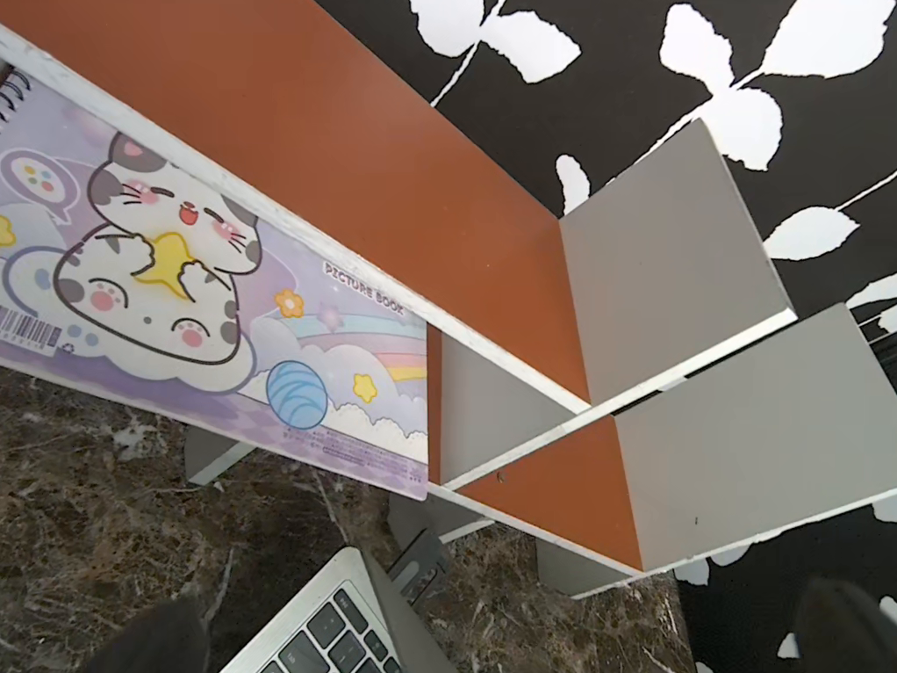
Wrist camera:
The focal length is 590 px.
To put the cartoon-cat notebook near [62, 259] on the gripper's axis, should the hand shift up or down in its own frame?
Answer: You'd move down.
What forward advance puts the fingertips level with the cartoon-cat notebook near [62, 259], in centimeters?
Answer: The cartoon-cat notebook near [62, 259]: 19.0 cm.
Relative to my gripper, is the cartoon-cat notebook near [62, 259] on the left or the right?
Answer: Looks like left.
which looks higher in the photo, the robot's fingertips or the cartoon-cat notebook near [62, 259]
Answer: The cartoon-cat notebook near [62, 259] is higher in the photo.
